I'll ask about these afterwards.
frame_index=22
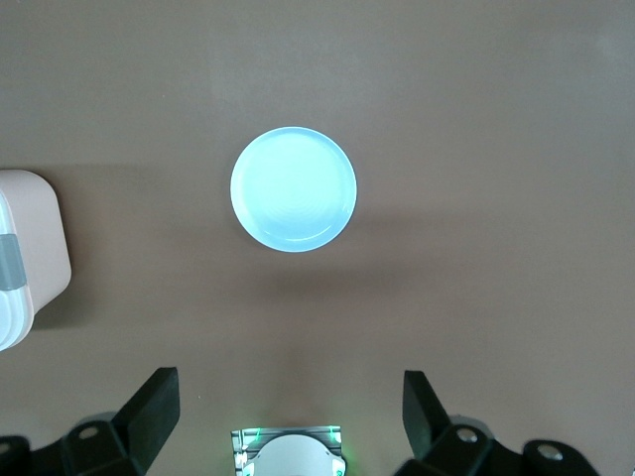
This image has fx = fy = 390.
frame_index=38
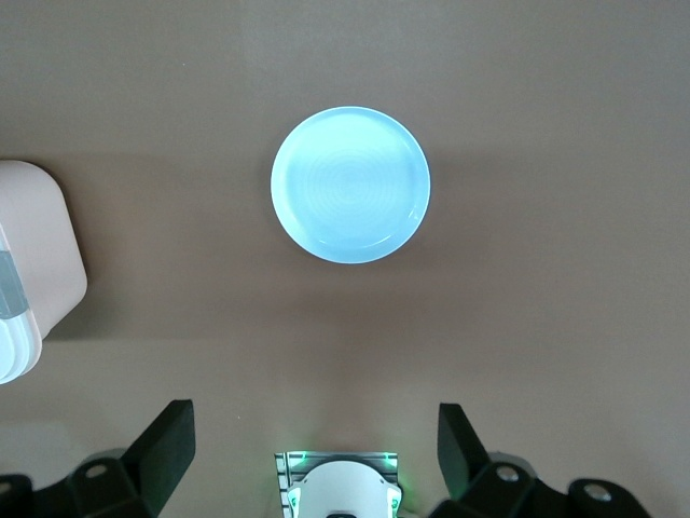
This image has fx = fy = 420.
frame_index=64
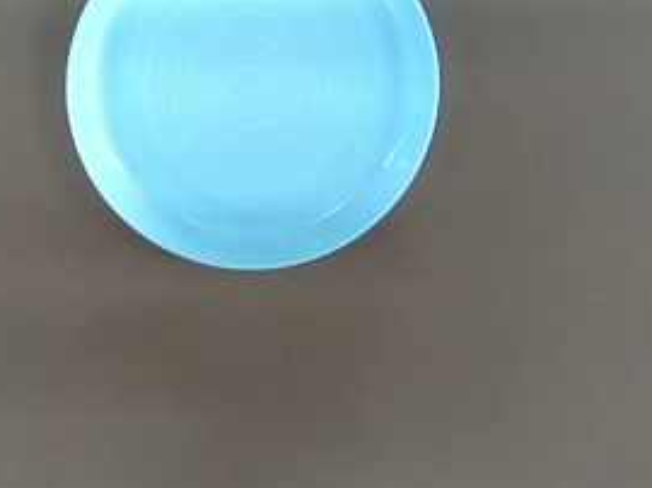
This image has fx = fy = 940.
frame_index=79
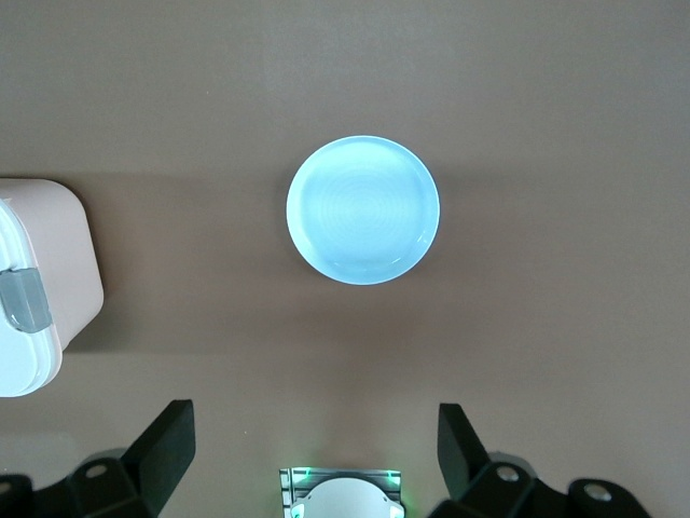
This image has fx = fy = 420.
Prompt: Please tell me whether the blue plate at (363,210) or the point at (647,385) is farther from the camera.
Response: The point at (647,385)

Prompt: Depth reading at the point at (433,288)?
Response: 55.5 cm

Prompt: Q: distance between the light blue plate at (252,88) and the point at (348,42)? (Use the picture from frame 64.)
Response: 5.3 cm

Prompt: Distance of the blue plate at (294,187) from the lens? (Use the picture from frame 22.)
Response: 57.7 cm

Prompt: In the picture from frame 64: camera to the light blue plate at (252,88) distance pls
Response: 47.8 cm

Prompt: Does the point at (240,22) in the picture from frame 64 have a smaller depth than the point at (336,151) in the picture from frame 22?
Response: Yes

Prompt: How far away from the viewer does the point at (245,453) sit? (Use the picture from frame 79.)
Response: 66.9 cm

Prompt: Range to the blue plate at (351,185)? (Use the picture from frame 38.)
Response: 49.7 cm

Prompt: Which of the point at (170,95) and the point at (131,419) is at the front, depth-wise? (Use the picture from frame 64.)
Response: The point at (170,95)

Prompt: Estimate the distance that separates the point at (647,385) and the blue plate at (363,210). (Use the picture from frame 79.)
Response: 48.7 cm

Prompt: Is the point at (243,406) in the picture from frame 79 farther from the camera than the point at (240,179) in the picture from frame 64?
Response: Yes

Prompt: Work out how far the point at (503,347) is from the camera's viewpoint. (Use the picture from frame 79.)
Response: 58.4 cm

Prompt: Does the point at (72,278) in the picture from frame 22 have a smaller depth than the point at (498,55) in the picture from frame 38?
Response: No

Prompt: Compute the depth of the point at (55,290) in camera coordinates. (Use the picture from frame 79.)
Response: 44.1 cm

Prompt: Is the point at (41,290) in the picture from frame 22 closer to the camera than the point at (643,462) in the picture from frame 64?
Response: Yes

